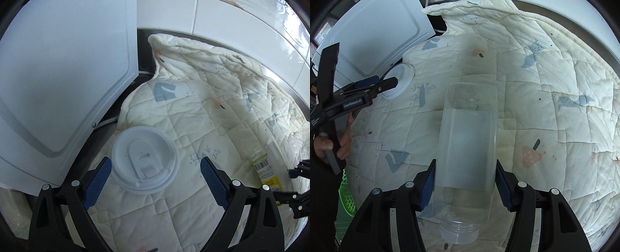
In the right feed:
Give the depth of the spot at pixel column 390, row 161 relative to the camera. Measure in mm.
Roughly 169 millimetres
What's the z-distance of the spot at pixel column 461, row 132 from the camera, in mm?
Roughly 108 millimetres
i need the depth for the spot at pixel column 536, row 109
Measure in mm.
Roughly 144 millimetres
